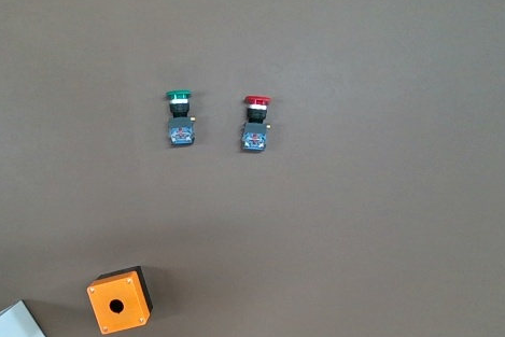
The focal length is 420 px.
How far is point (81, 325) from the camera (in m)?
0.699
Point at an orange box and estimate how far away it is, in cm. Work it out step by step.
Location: (120, 296)
Opposite edges: (93, 308), (148, 293)
Size in pixels = sqrt((148 - 93)**2 + (308 - 293)**2) = 57 px
Actual size ~ 8.5 cm
Depth = focal length * actual size / size in pixels = 420 * 8.5 / 57 = 62.6 cm
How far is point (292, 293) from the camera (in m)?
0.676
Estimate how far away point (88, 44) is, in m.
0.620
